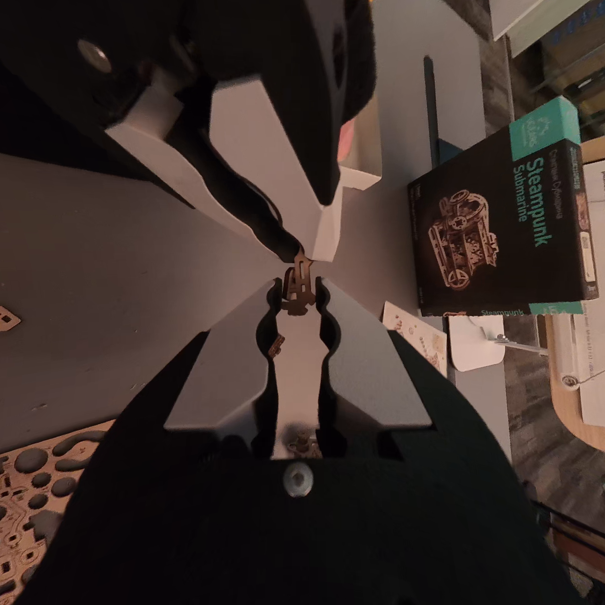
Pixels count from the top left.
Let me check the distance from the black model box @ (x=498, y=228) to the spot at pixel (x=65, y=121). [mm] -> roughly 399 millimeters
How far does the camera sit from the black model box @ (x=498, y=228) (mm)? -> That's 280 millimeters.
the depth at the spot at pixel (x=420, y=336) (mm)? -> It's about 367 millimeters away.
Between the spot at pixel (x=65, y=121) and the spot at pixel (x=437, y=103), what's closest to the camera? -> The spot at pixel (x=65, y=121) is in front.
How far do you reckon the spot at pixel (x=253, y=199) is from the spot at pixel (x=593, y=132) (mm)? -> Just about 5107 millimeters.
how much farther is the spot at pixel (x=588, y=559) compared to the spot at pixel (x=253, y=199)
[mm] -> The spot at pixel (x=588, y=559) sits 1678 millimeters further back.
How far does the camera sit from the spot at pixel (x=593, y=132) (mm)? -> Maybe 3118 millimeters.
